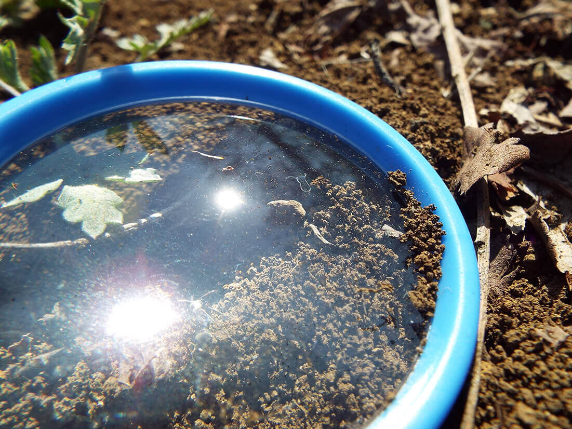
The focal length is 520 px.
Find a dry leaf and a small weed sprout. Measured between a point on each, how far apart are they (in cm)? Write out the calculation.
Dry leaf: at (570, 150), depth ≈ 12.7 cm
Small weed sprout: at (164, 35), depth ≈ 15.7 cm
Offset in the image plane ≈ 11.5 cm
Depth offset = 15.7 − 12.7 = 3.0 cm
Total distance = √(offset in the image plane² + depth offset²) = √(11.5² + 3.0²) = 11.9 cm
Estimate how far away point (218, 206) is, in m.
0.107
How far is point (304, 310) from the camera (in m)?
0.099
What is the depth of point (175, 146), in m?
0.115
